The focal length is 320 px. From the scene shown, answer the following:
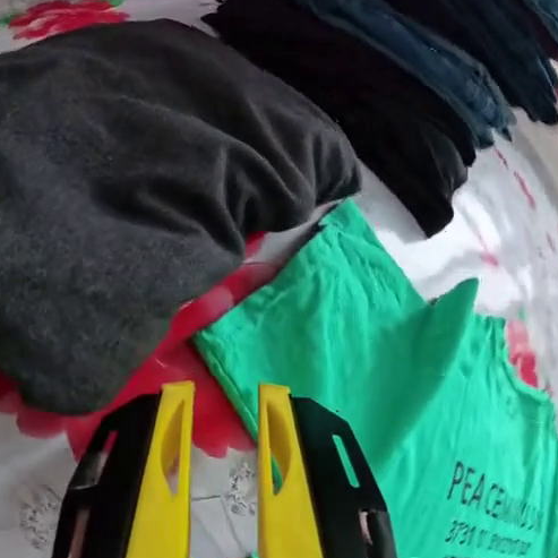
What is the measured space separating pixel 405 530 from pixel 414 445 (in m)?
0.070

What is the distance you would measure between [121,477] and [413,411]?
205 millimetres

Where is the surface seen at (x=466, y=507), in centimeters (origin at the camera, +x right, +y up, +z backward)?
(19.7, -20.0, -22.9)

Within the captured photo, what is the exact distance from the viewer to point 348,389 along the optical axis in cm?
20.2

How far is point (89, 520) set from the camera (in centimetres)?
4.9

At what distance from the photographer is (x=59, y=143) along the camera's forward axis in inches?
4.82

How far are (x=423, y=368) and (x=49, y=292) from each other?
244 millimetres

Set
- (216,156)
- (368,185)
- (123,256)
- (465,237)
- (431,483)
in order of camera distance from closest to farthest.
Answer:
(123,256)
(216,156)
(431,483)
(368,185)
(465,237)

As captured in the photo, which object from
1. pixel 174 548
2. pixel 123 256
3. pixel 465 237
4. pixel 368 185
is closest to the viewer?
pixel 174 548

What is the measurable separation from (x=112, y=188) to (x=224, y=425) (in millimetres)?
131

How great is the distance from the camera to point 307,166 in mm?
183

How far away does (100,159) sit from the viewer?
0.132 meters

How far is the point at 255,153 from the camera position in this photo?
0.157 meters

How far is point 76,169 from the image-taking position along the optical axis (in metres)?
0.124

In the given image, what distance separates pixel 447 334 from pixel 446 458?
111 mm

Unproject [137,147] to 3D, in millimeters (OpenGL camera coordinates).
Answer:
(-62, 65, -139)

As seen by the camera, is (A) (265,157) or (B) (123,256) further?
(A) (265,157)

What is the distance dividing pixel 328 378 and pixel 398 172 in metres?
0.244

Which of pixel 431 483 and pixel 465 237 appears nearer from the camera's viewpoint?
pixel 431 483

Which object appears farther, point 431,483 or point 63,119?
point 431,483

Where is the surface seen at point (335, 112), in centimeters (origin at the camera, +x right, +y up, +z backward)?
(6.0, 17.1, -31.4)

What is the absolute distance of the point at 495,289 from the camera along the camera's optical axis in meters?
0.414

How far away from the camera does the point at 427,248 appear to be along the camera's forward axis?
0.336m
